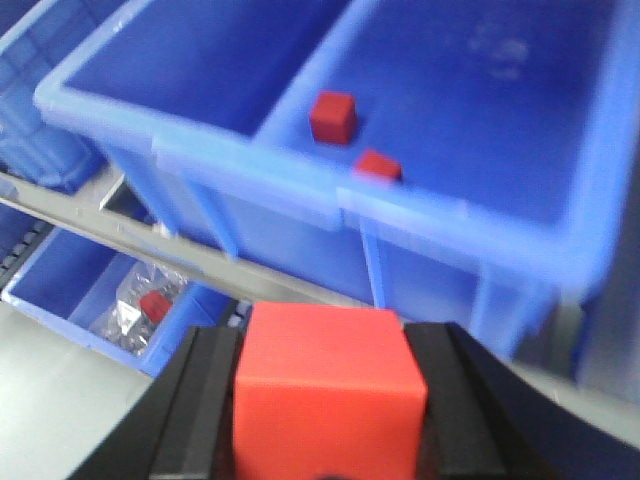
### What is the depth value of the red cube at (325, 385)? In metres, please. Roughly is fine.
0.09 m.

### Which one's nearer, the blue crate at (250, 170) or point (414, 440)?
Point (414, 440).

### Between point (300, 141) and point (345, 223), which is at greater depth?
Point (300, 141).

### the camera and point (193, 50) more than 1 m apart? (yes/no)
No.

### Could you estimate how far point (280, 205) is from the camera? In metres, please. Roughly is fine.
0.28 m.

